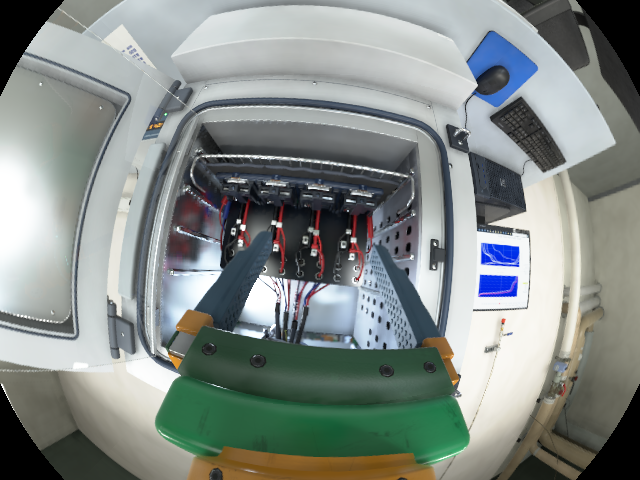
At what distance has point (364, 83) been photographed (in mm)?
254

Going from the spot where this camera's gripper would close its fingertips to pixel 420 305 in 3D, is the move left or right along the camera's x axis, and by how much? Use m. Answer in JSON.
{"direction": "right", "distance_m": 0.050}

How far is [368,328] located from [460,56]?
0.523 m

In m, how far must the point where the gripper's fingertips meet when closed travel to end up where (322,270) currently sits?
0.156

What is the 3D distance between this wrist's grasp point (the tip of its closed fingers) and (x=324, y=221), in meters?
0.179

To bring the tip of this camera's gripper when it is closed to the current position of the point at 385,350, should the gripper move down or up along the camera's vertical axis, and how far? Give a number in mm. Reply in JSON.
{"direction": "down", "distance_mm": 29}

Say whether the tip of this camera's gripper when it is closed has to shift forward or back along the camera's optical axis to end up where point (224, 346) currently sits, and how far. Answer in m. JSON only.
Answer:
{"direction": "back", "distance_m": 0.116}

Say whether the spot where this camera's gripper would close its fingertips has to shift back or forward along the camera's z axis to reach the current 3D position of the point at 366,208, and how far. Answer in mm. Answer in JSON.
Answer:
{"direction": "forward", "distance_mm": 118}

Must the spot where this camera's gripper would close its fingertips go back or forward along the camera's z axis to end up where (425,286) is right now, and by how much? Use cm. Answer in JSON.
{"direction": "forward", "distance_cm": 4.4}

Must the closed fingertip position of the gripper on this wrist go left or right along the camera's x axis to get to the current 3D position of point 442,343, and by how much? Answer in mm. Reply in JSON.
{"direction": "right", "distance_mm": 50}

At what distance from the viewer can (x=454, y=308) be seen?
8.34 inches

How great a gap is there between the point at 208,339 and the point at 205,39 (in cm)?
38.8

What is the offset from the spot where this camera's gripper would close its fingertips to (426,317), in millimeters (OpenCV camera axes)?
(49, 31, -80)

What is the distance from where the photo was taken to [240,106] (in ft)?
0.770

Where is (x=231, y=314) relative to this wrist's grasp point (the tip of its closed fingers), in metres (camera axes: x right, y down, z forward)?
(-0.042, 0.028, -0.082)

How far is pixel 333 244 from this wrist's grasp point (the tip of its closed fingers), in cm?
17.2

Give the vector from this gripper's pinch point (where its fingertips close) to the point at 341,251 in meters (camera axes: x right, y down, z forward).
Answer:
(0.031, 0.012, 0.155)

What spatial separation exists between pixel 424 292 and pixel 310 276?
0.177 m

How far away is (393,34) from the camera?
19.5cm

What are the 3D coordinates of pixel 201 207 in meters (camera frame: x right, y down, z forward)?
(-0.180, -0.049, 0.284)
